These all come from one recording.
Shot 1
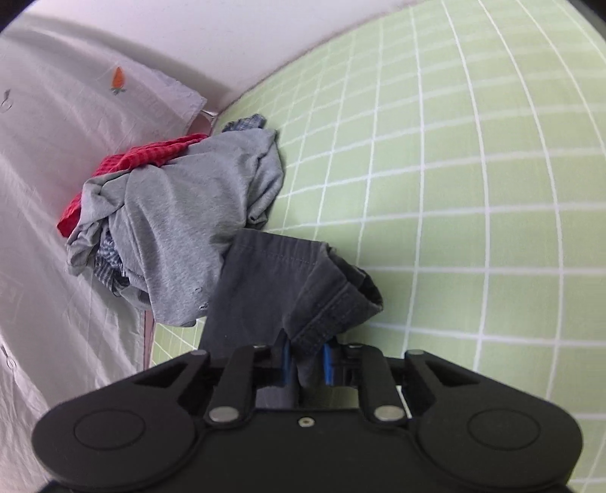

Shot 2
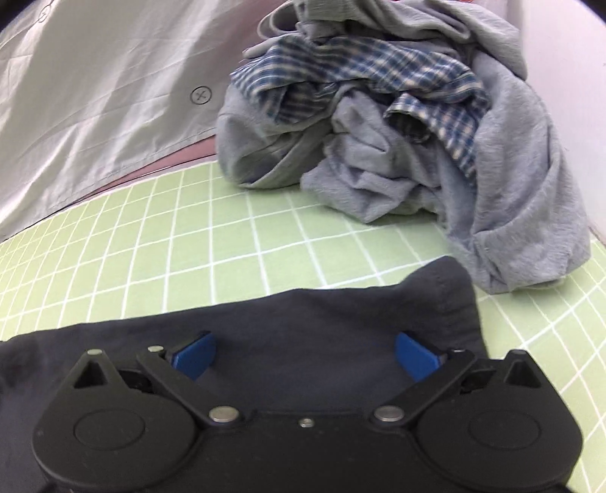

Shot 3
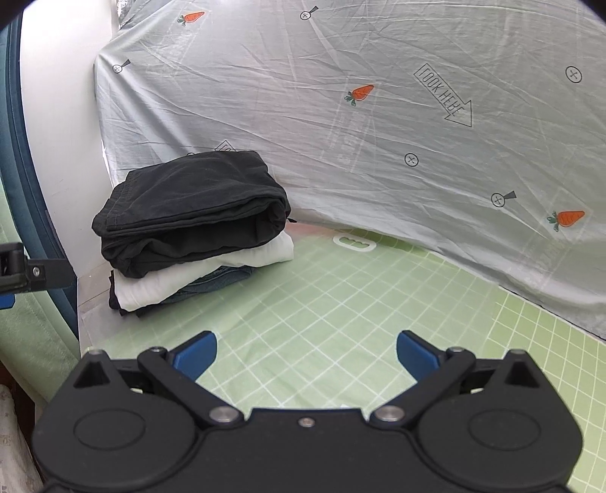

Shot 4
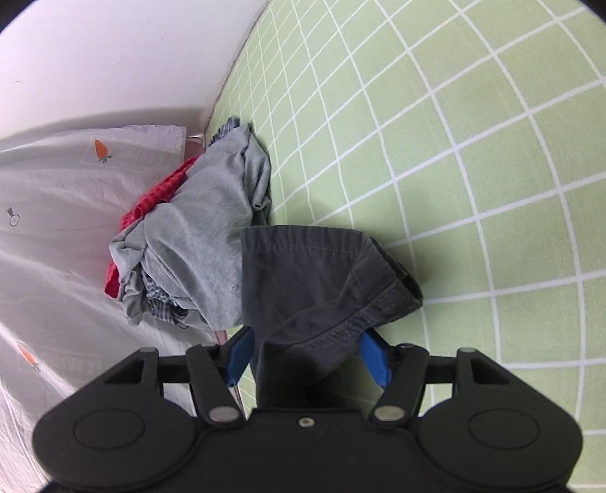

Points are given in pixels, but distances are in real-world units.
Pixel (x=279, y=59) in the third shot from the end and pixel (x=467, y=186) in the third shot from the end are 16.5 centimetres apart.
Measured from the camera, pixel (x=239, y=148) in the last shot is 32.9 centimetres away.
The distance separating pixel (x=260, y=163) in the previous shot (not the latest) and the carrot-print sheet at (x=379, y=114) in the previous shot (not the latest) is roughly 26.7 centimetres.
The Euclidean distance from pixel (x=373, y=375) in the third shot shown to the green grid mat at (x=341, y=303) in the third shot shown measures 14.9 centimetres.
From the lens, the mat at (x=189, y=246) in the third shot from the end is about 25.5 centimetres away.
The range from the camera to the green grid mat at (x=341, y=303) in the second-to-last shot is 48.8 centimetres.
